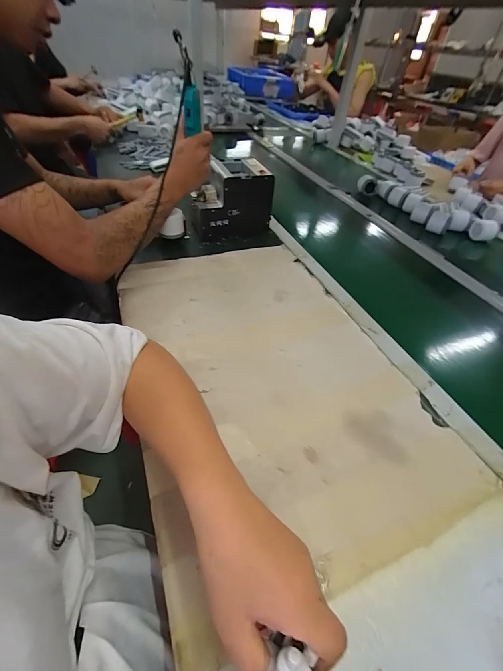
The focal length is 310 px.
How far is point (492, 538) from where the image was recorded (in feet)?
1.099

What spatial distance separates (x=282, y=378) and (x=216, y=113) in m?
1.709

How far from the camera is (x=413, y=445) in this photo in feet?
1.346

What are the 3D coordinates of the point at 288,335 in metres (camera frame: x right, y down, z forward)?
(0.066, 0.000, 0.541)

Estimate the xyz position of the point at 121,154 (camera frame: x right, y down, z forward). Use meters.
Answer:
(-0.521, -0.723, 1.222)

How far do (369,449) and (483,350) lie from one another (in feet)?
1.825

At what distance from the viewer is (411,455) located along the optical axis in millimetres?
400

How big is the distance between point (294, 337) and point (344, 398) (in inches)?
5.42

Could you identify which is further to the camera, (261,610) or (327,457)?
(327,457)

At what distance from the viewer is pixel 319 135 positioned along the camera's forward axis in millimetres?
1595

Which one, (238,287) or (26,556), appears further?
(238,287)

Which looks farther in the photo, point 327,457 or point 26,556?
point 327,457

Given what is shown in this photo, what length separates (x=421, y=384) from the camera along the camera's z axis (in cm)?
49.2

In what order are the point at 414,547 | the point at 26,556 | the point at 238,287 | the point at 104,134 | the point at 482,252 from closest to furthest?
the point at 26,556, the point at 414,547, the point at 238,287, the point at 482,252, the point at 104,134

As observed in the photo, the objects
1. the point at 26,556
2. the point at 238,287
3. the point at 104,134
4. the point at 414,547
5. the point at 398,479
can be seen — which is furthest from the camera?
the point at 104,134

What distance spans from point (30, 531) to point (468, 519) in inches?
16.89

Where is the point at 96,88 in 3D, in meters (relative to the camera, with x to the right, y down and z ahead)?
(-1.035, -1.641, 2.037)

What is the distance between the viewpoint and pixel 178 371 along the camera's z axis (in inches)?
12.51

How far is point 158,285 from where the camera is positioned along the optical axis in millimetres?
617

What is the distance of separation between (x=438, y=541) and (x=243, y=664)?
0.251 m

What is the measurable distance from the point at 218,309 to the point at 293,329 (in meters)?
0.148

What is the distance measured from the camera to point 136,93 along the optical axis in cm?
164.2

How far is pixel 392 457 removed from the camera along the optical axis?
1.301ft
